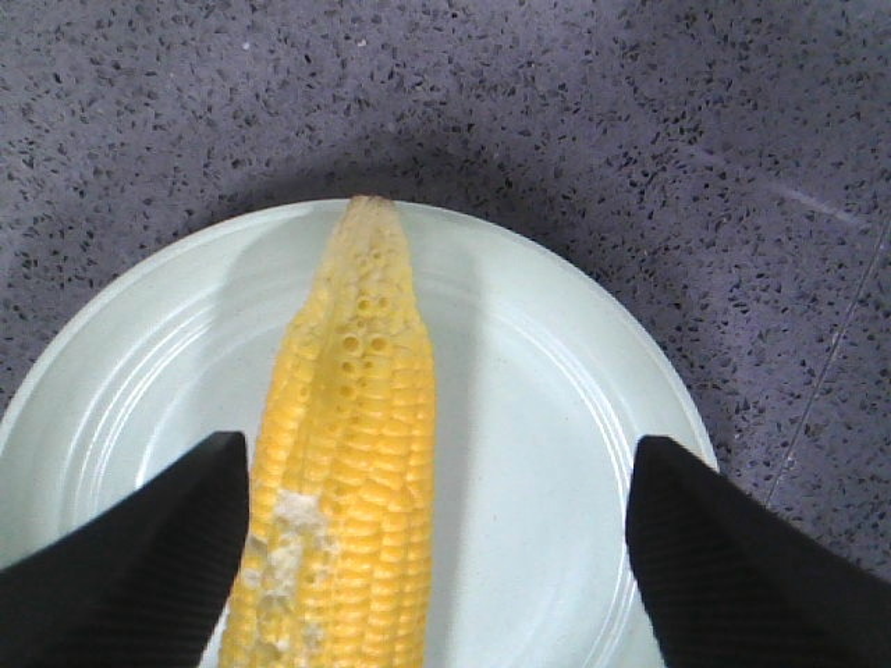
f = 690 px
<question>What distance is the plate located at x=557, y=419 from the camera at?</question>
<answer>Roughly 0.190 m.</answer>
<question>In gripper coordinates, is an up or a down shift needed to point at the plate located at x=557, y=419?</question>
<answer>Down.</answer>
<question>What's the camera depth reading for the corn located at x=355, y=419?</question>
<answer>Roughly 0.146 m.</answer>
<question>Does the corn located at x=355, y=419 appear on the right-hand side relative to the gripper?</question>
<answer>No.</answer>
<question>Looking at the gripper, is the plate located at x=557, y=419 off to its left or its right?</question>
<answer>Right.</answer>
